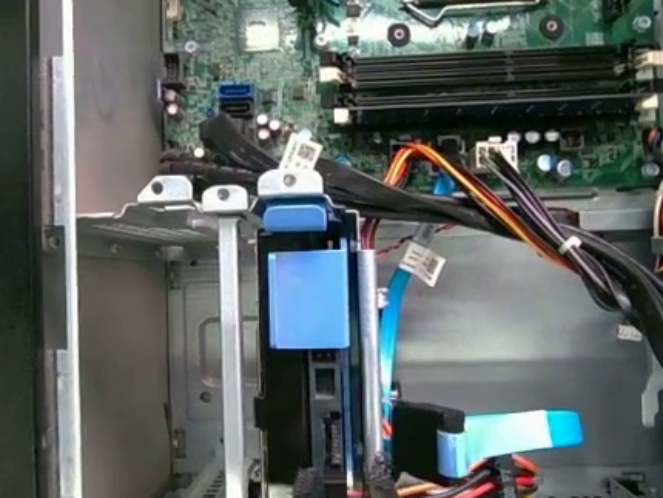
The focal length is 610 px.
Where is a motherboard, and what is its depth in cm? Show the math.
Pixel: (469, 17)
Endpoints: (164, 34), (656, 34)
Span in the image = 656 - 164 = 492 px
Actual span ≈ 24.2 cm
Depth = focal length × actual span / span in the image = 610 × 24.2 / 492 = 30.0 cm
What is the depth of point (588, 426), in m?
0.308
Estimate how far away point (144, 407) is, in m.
0.270
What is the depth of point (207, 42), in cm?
30.8
